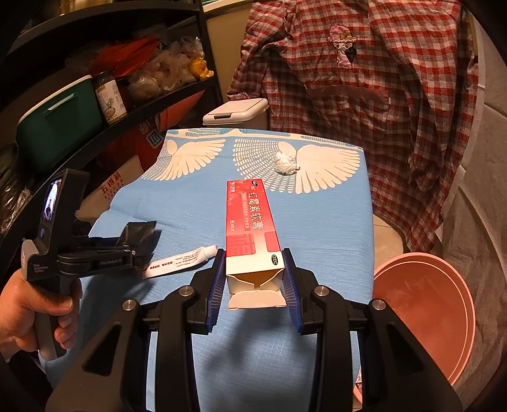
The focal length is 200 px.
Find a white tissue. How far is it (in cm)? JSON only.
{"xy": [285, 163], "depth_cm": 33.1}
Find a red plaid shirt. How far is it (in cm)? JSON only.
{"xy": [381, 76], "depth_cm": 35.3}
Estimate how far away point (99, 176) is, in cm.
42.6
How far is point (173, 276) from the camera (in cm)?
21.6
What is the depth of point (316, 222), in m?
0.244
